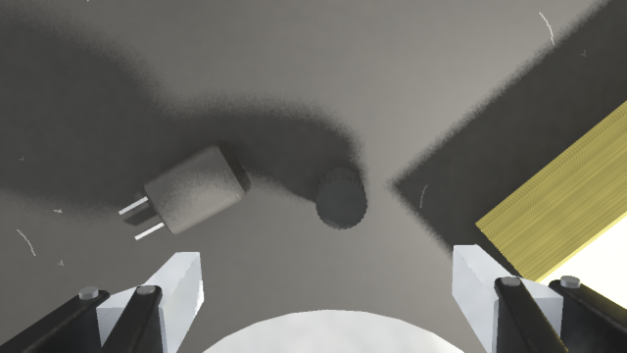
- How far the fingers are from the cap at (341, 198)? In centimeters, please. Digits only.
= 3.6
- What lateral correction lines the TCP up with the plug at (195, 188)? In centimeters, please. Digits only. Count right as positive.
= -5.2
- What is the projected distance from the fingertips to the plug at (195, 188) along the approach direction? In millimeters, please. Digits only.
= 38
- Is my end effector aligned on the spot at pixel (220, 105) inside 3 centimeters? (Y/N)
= N.
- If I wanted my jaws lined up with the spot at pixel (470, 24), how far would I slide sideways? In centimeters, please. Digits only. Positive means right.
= 5.8
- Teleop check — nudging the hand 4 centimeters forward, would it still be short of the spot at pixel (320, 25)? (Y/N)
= Y.
